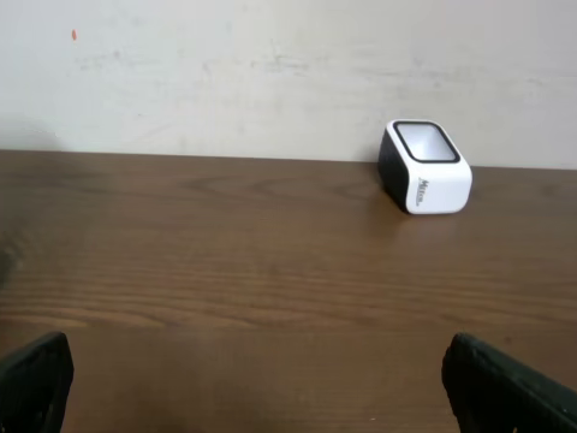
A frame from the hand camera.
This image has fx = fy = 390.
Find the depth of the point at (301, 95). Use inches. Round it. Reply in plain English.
The depth of the point at (301, 95) is 22 inches.
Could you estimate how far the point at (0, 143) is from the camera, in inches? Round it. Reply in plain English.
By my estimate, the point at (0, 143) is 21 inches from the camera.
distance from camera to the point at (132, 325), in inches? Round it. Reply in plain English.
The camera sees the point at (132, 325) at a depth of 12 inches.
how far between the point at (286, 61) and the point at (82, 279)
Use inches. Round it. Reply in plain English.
The 3D distance between the point at (286, 61) and the point at (82, 279) comes to 15 inches.
